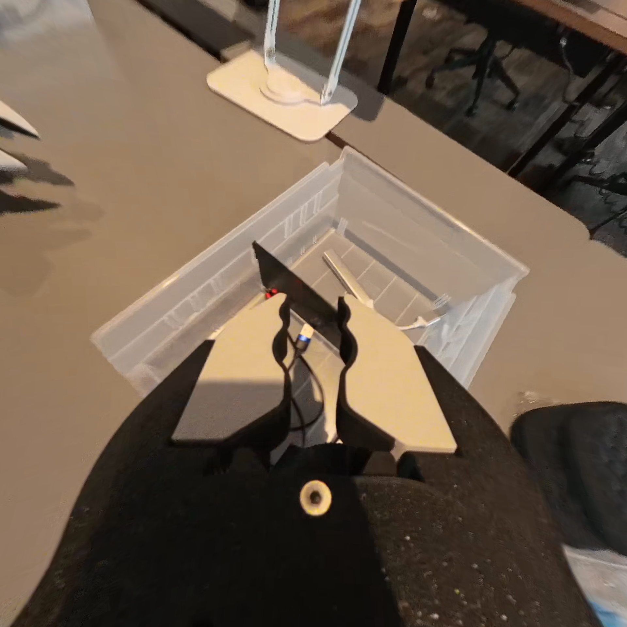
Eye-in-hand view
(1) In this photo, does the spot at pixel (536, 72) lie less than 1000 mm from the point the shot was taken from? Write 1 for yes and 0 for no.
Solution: 0
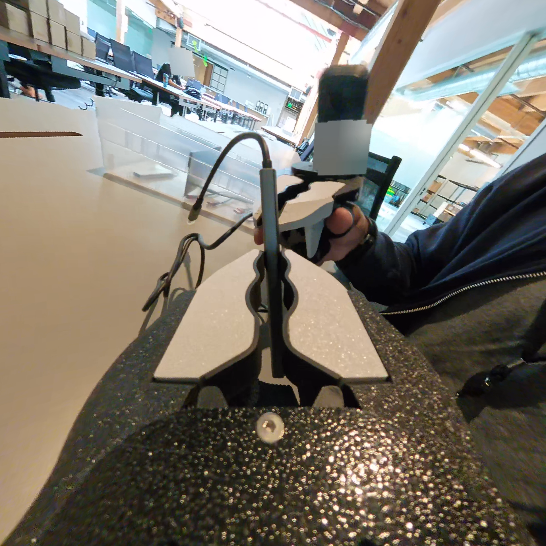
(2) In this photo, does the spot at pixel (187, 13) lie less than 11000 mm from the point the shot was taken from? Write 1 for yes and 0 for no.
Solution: 1
